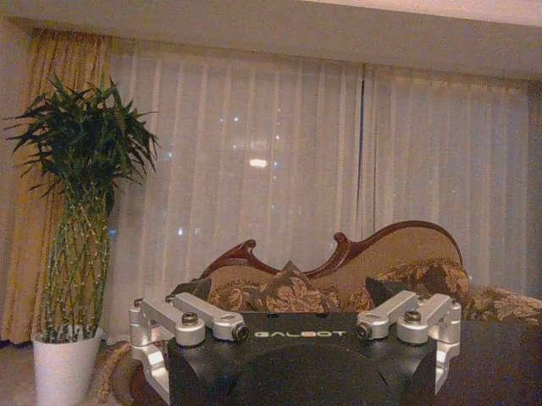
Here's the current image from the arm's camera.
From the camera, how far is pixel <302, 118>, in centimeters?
275

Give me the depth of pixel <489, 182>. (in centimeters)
288

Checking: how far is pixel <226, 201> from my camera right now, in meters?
2.67

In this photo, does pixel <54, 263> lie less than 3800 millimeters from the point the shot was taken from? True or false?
True

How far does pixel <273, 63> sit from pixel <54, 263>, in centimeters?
214

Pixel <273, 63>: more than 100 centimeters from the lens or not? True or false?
True

